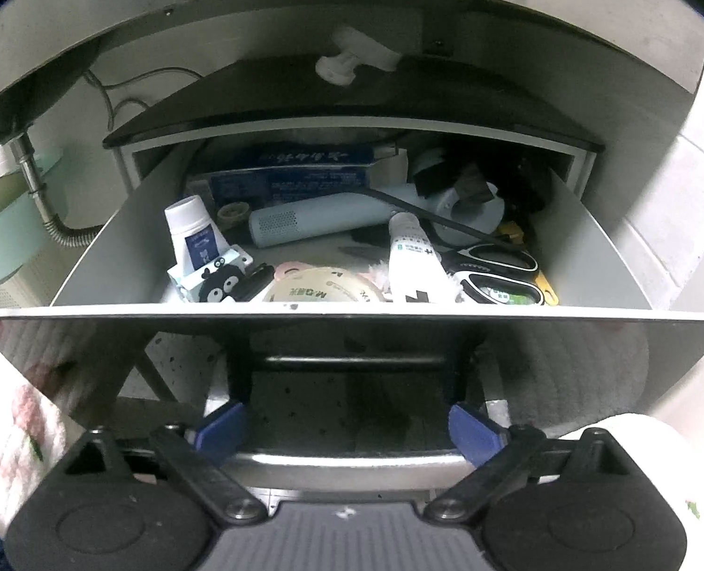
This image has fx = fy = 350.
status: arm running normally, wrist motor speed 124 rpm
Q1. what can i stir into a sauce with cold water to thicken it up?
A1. a little cornstarch

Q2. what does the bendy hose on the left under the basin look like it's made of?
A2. it looks like it's made of metal.

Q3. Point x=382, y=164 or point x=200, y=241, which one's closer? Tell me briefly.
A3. Should be point x=200, y=241.

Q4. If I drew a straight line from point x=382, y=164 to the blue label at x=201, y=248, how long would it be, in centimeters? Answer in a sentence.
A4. It's about 18.8 cm.

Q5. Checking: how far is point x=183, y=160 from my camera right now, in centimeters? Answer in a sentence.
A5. It's roughly 32.8 cm from the lens.

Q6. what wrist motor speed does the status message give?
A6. the wrist motor speed is 124 rpm.

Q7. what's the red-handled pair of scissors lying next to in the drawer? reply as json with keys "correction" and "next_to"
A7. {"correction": "the scissors' handles are black and white, not red", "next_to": "a white tube"}

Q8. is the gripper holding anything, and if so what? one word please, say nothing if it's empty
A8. nothing

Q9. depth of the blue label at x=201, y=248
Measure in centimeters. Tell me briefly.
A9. 26.1 cm.

